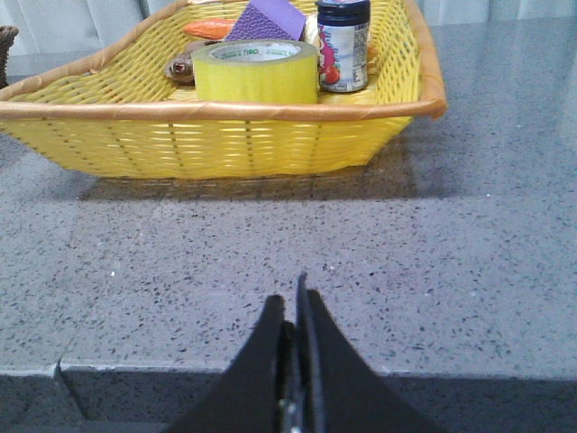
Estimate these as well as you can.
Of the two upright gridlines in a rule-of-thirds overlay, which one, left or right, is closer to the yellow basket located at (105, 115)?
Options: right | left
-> left
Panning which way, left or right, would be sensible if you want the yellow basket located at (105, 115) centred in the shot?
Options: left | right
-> left
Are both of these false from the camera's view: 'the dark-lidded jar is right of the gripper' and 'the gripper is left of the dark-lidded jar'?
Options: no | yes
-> no
